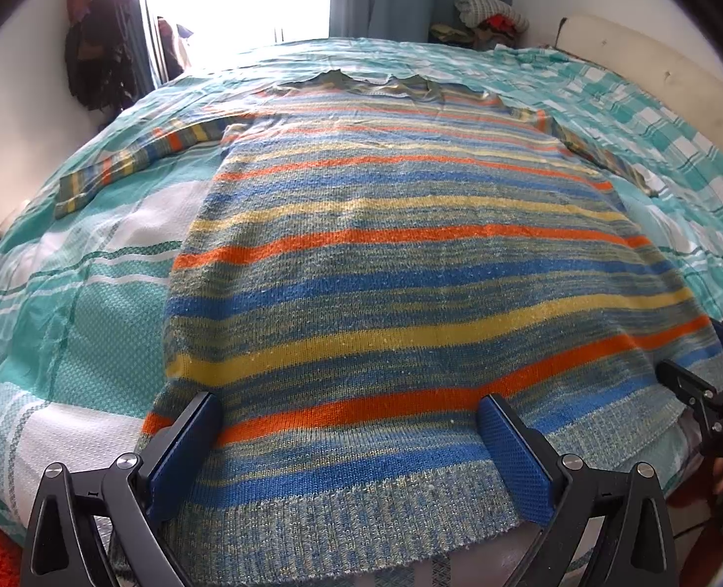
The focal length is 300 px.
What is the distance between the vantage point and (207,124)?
0.846 feet

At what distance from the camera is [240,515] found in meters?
0.067

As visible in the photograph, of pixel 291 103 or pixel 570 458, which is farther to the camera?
pixel 291 103

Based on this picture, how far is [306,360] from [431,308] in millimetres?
51

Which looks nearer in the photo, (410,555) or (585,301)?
(410,555)

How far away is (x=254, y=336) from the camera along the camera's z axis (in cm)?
10.6

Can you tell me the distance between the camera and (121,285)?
118 millimetres

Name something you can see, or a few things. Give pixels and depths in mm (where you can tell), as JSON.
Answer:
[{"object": "striped knit sweater", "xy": [400, 260], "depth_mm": 126}, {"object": "ribbed hem", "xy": [352, 517], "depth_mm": 68}, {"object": "headboard", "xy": [647, 72]}]

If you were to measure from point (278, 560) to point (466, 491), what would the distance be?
0.059 meters

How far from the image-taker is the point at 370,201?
0.154 meters

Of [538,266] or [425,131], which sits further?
[425,131]

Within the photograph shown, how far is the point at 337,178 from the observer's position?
0.556 ft

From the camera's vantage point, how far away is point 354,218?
5.68 inches

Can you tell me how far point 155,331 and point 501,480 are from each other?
0.139m

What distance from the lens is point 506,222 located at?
15.0cm

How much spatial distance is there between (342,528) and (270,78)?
585 mm

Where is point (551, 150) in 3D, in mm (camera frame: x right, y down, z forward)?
(206, -157, 258)

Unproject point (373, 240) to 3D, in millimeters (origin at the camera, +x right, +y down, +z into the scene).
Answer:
(5, -23, 133)
